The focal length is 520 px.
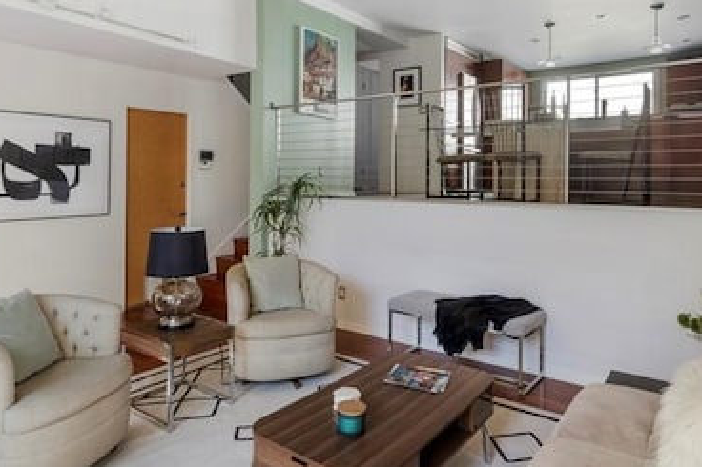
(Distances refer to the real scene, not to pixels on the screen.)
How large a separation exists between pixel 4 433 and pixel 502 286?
320cm

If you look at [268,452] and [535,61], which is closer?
[268,452]

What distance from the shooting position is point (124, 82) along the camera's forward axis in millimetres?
5030

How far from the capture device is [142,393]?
3.45m

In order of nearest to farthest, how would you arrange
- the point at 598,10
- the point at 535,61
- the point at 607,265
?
1. the point at 607,265
2. the point at 598,10
3. the point at 535,61

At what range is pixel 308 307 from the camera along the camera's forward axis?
154 inches

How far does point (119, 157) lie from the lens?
5.07 metres

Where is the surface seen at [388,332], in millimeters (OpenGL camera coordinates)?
(324, -867, -4646)

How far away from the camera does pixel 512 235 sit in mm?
3944

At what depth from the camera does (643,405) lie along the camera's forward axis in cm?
223

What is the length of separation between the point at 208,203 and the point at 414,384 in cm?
401

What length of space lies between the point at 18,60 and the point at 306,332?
3.39 metres

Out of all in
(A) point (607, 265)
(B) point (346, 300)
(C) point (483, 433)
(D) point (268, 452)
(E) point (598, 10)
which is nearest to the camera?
(D) point (268, 452)

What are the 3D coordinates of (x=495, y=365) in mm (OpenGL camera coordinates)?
(1108, -1008, -4093)

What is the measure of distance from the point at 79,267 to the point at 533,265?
13.2 feet

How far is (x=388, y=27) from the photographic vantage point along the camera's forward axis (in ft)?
22.2

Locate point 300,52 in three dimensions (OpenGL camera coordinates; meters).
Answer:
(-0.55, 1.96, -5.50)

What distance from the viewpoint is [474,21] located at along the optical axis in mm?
6537

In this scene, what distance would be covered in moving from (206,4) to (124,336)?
3.09m

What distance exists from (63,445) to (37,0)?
2.97 m

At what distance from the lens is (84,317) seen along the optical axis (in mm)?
2803

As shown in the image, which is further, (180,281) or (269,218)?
(269,218)
